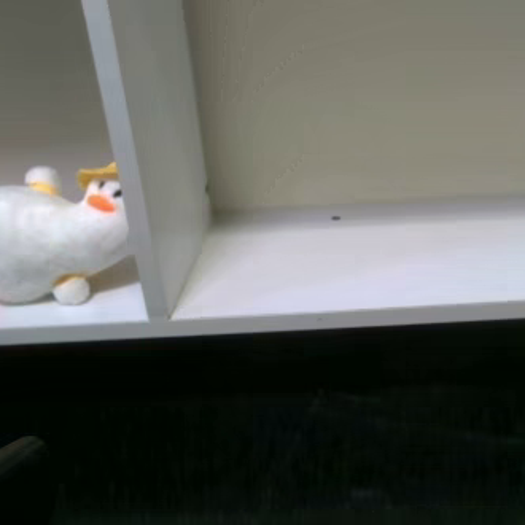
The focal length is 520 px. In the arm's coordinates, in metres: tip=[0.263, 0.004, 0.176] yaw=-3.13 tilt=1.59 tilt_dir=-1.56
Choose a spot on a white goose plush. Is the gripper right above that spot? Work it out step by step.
White goose plush: at (40, 241)
Where the gripper would land: below the picture
Gap right in the picture ≈ -0.167 m
Gap up in the picture ≈ 0.219 m
Picture right, in the arm's axes = (cos(yaw), sin(yaw)) = (cos(-3.13), sin(-3.13)) = (-1.000, -0.012)
Picture up, in the arm's axes = (-sin(yaw), cos(yaw)) = (0.012, -1.000)
Move = gap right × picture right + gap up × picture up = -0.167 × (-1.000, -0.012) + 0.219 × (0.012, -1.000) = (0.170, -0.217) m
Target = tip + move = (0.263, 0.004) + (0.170, -0.217) = (0.433, -0.213) m
Distance to move = √(0.170² + (-0.217)²) = 0.276 m
Lined up (within 0.02 m)? 0.276 ≥ 0.02, so no
